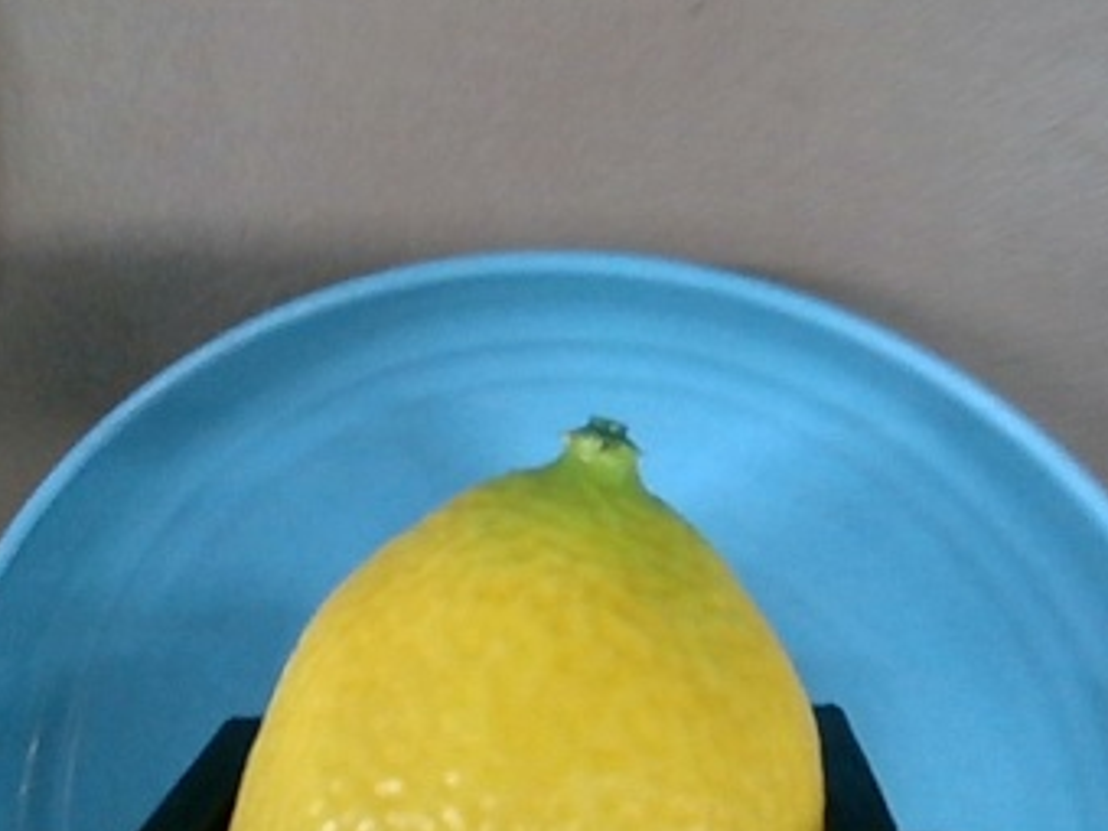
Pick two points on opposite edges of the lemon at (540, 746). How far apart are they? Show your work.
Actual span ≈ 5.6 cm
Endpoints: (255, 746), (816, 746)
Span in pixels = 816 − 255 = 561 px
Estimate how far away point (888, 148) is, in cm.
18.7
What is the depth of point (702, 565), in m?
0.137
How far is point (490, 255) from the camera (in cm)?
19.5
